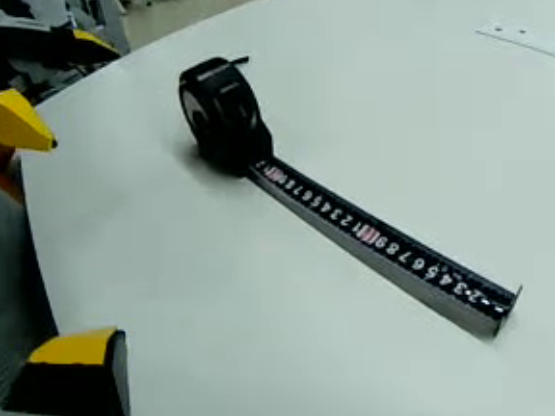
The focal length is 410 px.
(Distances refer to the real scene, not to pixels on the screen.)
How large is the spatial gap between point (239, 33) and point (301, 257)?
44.6cm

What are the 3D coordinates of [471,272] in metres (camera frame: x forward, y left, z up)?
(0.211, -0.107, -0.040)

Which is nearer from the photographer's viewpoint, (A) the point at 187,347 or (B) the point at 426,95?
(A) the point at 187,347

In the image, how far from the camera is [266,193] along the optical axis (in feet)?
1.045

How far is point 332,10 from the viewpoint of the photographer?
0.600 m

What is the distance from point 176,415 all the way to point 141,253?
0.131 m

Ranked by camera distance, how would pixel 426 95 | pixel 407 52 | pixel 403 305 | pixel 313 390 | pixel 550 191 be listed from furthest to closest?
pixel 407 52, pixel 426 95, pixel 550 191, pixel 403 305, pixel 313 390

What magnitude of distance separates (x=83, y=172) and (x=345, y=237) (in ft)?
0.945

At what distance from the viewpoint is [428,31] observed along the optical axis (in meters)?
0.482

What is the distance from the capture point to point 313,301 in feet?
0.795

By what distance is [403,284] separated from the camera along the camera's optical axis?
23.1cm

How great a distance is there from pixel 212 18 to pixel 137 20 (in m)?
3.312

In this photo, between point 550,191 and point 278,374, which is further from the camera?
point 550,191

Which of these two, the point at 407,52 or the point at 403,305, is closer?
the point at 403,305

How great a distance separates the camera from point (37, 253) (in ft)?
1.054

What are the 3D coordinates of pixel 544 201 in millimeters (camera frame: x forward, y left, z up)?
(248, -189, -1)

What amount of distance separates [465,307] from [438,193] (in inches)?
4.09

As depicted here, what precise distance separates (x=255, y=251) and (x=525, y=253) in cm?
17.9

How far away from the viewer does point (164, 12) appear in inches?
133.51

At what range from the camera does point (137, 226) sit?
12.65 inches

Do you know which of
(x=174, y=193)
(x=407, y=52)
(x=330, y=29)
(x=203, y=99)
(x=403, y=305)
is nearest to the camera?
(x=403, y=305)

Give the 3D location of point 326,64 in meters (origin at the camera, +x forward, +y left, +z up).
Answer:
(0.460, -0.056, 0.170)

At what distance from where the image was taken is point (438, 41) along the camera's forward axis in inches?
17.93
